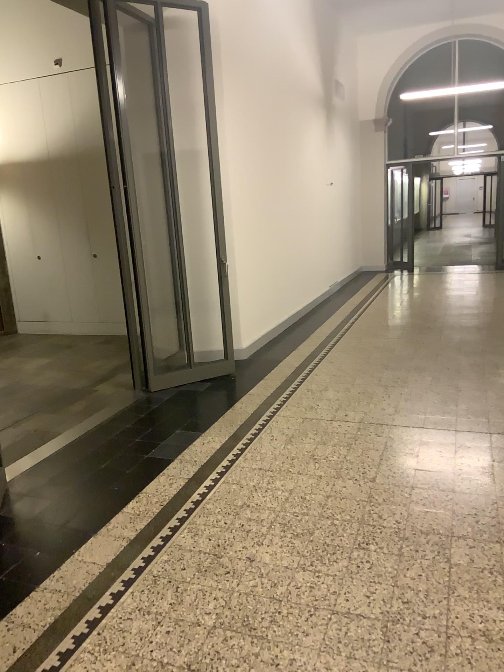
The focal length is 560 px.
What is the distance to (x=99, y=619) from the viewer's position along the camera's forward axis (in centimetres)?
209

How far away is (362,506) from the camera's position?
2752mm

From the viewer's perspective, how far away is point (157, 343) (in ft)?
15.4

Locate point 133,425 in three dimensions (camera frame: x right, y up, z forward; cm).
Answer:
(-83, -69, 397)

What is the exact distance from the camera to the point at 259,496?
9.59 feet

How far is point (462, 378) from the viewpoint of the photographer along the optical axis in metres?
4.53

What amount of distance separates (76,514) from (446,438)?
2.20m

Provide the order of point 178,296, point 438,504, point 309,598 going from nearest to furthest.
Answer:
point 309,598, point 438,504, point 178,296

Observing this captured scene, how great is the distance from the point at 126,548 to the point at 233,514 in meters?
0.54

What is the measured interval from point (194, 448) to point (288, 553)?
4.12 feet

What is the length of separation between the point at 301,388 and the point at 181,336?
114cm

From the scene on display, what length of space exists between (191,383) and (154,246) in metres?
1.22

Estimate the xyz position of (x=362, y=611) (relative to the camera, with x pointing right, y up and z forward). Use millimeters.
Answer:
(410, -1043, 2053)

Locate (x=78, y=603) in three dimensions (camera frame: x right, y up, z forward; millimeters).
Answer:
(-639, -1022, 2070)

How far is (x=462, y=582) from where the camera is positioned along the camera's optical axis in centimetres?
217

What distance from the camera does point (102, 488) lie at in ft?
10.1

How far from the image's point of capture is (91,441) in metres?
3.72

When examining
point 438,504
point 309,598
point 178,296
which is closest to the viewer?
point 309,598

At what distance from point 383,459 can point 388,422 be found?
0.56 m

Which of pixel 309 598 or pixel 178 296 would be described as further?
pixel 178 296

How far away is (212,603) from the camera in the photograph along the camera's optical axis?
214 cm
